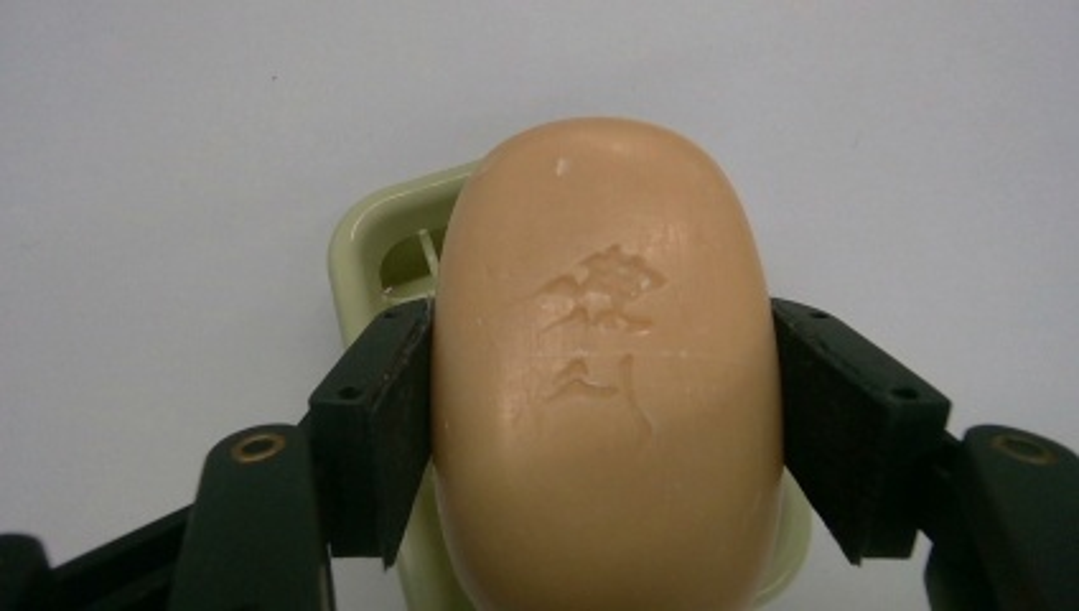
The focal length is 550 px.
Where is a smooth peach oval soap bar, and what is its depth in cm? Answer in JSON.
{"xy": [609, 431], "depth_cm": 7.1}
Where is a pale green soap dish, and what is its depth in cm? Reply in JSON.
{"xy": [390, 230], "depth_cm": 14.6}
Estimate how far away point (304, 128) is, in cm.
19.5
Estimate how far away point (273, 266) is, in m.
0.173
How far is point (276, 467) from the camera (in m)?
0.062
